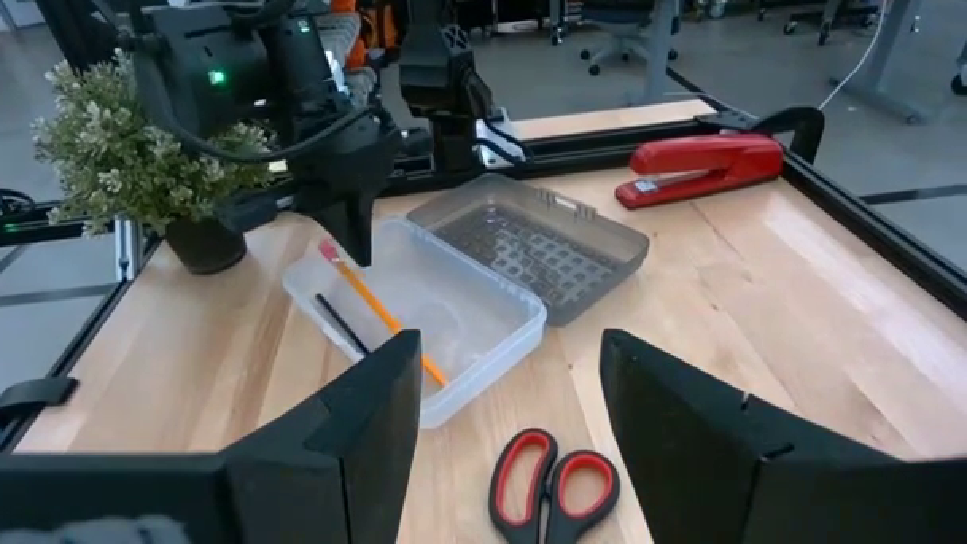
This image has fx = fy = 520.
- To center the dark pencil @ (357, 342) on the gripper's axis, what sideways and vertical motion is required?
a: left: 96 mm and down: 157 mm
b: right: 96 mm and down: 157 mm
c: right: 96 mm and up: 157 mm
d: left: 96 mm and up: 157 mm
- a
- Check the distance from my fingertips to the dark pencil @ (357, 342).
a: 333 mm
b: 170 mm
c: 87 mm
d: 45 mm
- a
